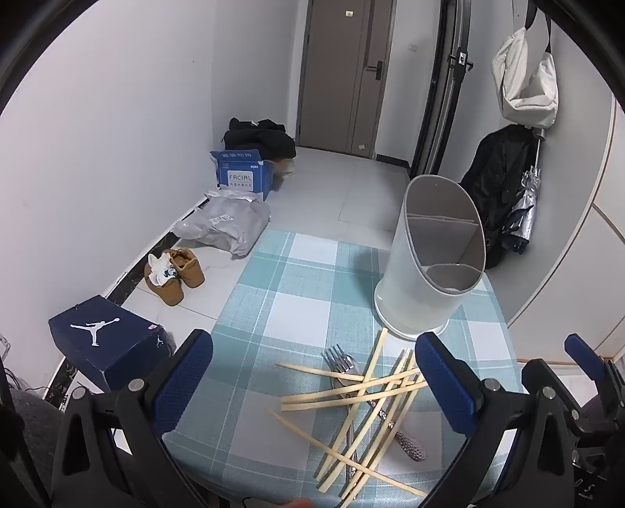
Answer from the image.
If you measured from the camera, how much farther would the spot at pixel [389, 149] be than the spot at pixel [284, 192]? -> Roughly 0.724 meters
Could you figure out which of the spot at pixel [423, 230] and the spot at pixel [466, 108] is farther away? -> The spot at pixel [466, 108]
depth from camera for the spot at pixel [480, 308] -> Roughly 0.333 meters
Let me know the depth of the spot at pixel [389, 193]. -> Roughly 1.693 meters
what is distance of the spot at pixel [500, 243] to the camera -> Roughly 0.483 meters
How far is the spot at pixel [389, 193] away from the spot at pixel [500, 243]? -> Roughly 1.310 meters
